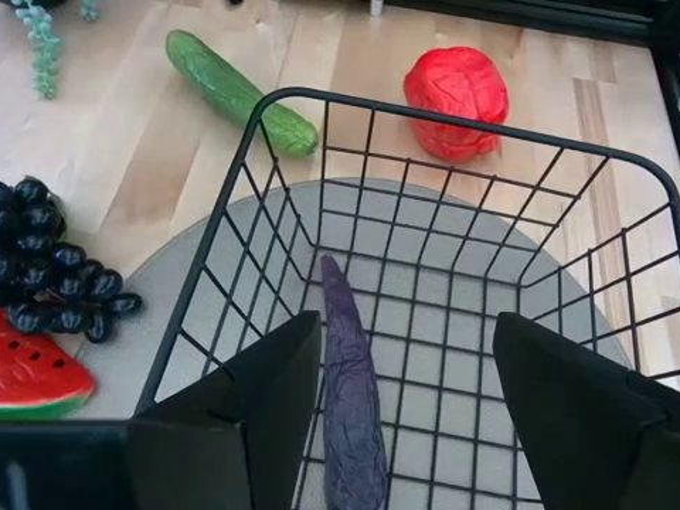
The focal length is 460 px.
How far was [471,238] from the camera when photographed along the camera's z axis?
32.3 cm

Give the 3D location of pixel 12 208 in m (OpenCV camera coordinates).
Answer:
(-0.199, -0.028, 0.287)

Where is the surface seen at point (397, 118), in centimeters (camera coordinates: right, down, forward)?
(5.2, -12.3, 41.3)

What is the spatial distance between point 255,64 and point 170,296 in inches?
9.62

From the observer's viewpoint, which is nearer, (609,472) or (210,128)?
(609,472)

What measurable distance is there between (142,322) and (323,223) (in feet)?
0.478

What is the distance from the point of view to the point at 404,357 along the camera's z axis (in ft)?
1.008

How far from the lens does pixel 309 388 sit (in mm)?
96

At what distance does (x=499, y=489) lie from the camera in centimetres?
27.2

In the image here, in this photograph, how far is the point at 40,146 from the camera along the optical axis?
0.383 m

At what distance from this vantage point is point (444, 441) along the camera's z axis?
0.284 m

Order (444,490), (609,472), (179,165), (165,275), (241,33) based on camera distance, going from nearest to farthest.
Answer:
(609,472) < (444,490) < (165,275) < (179,165) < (241,33)

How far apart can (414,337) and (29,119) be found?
36.4cm

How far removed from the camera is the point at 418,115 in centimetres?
23.7

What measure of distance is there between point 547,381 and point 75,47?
1.668 feet

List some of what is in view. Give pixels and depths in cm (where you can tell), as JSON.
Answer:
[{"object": "black wire basket", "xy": [643, 184]}, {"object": "red pepper", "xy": [456, 98], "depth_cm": 34.6}, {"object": "purple eggplant", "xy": [349, 383], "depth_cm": 26.8}]

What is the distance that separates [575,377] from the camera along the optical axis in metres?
0.070

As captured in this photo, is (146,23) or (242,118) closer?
(242,118)
